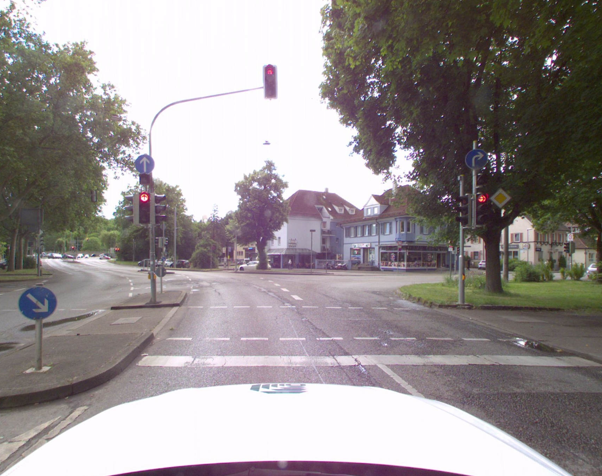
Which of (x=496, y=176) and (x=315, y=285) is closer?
(x=496, y=176)

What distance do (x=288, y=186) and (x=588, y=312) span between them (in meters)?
27.6

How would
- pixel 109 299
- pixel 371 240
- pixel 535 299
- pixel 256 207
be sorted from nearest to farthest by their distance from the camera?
pixel 109 299 < pixel 535 299 < pixel 256 207 < pixel 371 240

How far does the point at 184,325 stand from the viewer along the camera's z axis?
714cm

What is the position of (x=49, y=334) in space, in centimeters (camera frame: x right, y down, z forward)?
(-529, 198, 660)

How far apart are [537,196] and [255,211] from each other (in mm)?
24090

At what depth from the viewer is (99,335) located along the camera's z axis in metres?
5.62

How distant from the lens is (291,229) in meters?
57.1

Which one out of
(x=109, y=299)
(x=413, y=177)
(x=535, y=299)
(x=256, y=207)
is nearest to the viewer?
(x=109, y=299)

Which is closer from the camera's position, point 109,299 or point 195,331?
point 195,331

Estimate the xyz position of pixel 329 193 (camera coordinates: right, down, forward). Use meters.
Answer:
(5.28, -8.62, 68.07)

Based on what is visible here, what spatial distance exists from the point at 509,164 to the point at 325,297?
8.41 meters

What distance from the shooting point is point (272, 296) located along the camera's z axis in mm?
12816

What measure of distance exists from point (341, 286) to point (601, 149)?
11.8 meters

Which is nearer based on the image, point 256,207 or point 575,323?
point 575,323

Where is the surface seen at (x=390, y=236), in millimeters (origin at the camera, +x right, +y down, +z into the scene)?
(11691, -87, 46821)

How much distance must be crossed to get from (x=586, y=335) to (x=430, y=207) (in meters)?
8.95

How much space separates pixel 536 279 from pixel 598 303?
16.6 m

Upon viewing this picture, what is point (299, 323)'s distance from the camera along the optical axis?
7.68 m

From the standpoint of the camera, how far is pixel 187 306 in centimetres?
1007

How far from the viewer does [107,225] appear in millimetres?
51223

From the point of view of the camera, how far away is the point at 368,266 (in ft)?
158

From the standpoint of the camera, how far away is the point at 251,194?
111 feet
